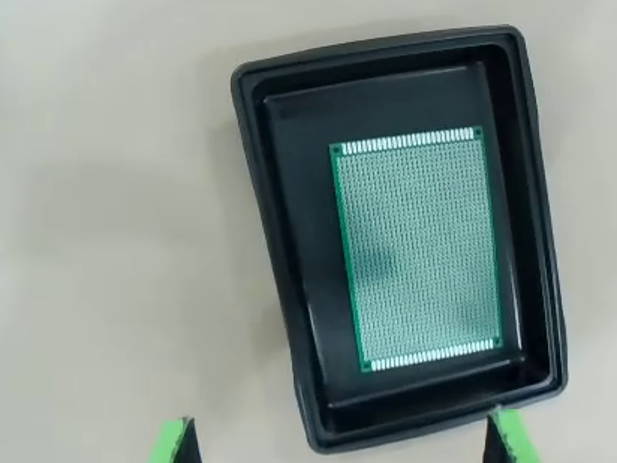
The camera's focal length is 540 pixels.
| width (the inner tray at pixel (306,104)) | 13.3 centimeters. |
